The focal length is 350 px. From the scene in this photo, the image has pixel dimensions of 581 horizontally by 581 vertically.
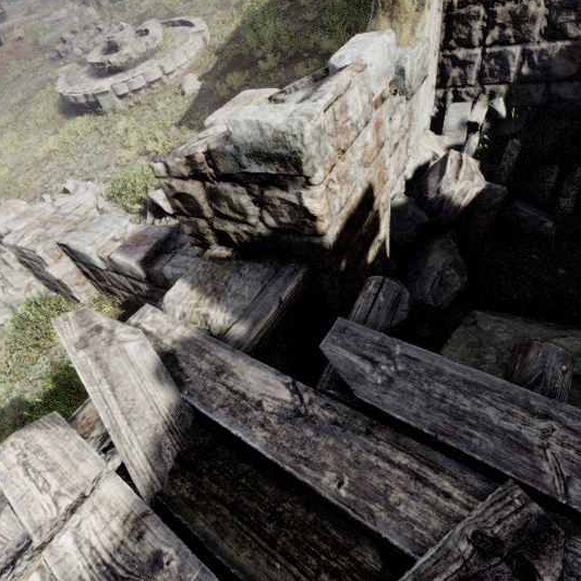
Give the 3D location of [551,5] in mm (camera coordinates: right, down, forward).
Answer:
(3082, -3389, 4321)

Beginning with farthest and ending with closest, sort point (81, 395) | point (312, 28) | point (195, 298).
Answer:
point (312, 28)
point (81, 395)
point (195, 298)

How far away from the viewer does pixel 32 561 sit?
4.43 feet

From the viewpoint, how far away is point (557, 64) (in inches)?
185

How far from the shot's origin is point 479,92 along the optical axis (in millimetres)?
5252

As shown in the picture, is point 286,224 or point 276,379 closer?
point 276,379

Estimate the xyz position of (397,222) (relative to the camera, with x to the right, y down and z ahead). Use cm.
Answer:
(136, -88, 460)

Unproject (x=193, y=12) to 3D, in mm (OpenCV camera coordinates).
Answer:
(-4314, -12259, 14953)

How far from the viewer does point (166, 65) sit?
37.1 feet

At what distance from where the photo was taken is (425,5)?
4217 millimetres

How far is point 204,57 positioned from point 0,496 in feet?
46.0

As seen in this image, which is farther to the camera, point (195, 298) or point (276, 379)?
point (195, 298)

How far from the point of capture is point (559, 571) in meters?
1.11

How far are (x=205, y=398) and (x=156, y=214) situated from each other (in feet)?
21.5

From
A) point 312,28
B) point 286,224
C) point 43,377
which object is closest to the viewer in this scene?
point 286,224

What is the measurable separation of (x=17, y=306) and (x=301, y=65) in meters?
8.88

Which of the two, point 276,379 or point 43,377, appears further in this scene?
point 43,377

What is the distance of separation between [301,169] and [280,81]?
354 inches

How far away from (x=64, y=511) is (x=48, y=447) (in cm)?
41

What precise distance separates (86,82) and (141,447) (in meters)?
15.6

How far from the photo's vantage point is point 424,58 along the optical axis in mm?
4205

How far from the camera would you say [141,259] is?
15.3 ft

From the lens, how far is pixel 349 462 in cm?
143
